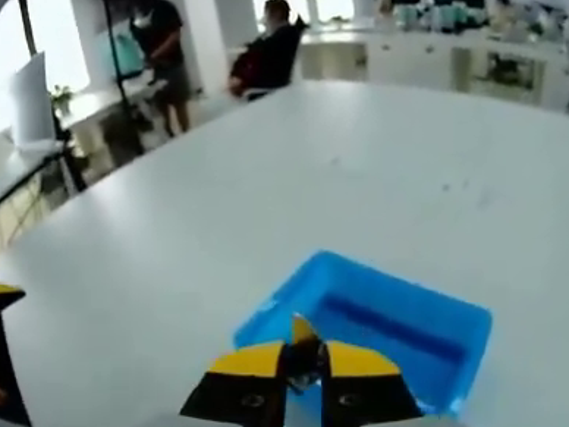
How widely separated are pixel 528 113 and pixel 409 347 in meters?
0.750

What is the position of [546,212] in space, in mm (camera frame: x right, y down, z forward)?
(372, 7, 329)

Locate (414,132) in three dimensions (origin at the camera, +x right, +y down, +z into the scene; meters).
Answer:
(0.271, -0.166, 0.594)

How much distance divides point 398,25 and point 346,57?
1.710m

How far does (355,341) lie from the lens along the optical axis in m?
0.258

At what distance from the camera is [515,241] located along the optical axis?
30.8 cm

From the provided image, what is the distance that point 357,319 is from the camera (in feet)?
0.904

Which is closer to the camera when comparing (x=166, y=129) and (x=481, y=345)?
(x=481, y=345)

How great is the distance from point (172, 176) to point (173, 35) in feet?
6.296

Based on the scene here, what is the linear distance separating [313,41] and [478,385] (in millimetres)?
3221

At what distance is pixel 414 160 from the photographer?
0.500 m

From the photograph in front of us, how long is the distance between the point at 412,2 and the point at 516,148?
4.611 metres

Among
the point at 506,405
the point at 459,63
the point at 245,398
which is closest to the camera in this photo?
the point at 245,398

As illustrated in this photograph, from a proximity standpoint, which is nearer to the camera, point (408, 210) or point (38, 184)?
point (408, 210)

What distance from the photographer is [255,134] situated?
712 mm

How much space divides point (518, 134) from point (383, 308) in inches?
22.06

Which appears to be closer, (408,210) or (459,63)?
(408,210)

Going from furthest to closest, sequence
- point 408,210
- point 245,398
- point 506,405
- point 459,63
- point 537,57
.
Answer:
point 459,63 > point 537,57 > point 408,210 > point 506,405 > point 245,398

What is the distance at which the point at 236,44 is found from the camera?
3415mm

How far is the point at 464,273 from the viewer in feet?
0.962

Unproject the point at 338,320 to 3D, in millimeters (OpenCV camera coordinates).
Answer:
(49, 102, 279)

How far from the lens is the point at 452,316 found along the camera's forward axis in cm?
21.7

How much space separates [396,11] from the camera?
3887mm
